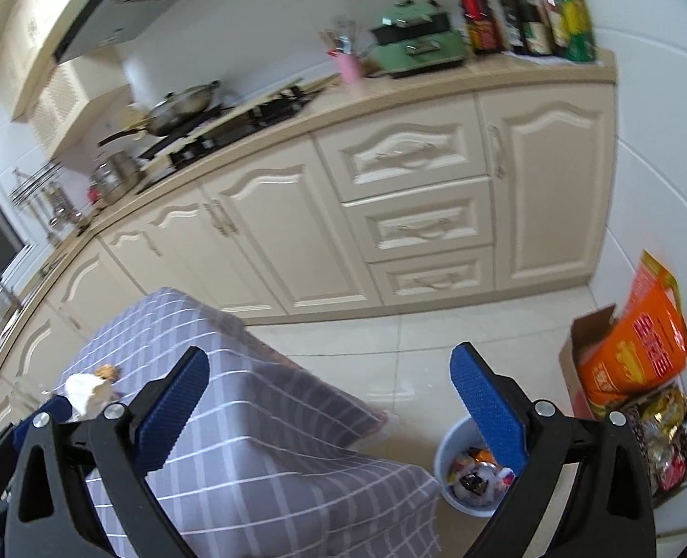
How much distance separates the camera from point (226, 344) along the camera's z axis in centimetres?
32.5

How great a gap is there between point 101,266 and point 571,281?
6.712 feet

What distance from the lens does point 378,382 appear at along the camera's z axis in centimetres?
99.2

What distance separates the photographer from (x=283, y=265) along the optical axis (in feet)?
3.41

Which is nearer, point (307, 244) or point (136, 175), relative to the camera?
point (307, 244)

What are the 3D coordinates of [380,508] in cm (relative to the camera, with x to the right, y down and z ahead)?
(4.1, 23.9, 24.5)

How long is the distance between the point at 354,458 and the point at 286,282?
80.9 cm

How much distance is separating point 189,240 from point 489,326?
44.86 inches

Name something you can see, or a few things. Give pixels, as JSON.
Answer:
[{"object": "orange bag", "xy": [631, 362]}]

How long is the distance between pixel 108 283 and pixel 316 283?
106.5 centimetres

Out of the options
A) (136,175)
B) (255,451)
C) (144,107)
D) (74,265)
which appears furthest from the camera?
(136,175)

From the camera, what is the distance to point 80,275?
1016 mm

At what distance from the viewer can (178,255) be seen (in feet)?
3.60

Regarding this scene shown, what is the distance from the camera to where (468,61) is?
638mm

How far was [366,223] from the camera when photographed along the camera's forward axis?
85.3 cm

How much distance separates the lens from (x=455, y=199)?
745 mm

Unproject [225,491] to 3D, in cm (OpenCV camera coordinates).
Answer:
(-9.2, 17.3, 18.4)
